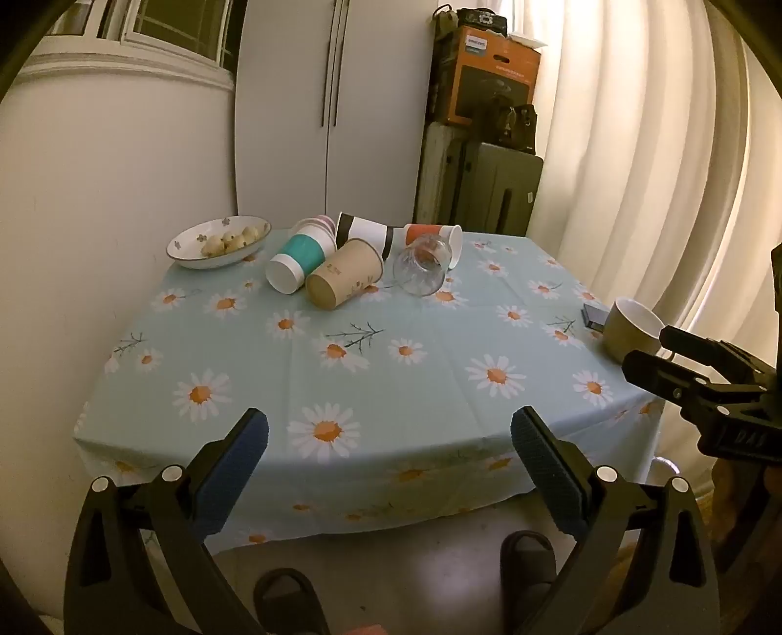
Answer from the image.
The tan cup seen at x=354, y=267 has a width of 2.3in.
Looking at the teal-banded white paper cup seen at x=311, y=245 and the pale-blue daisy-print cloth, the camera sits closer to the pale-blue daisy-print cloth.
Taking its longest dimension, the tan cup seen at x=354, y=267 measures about 4.2in.
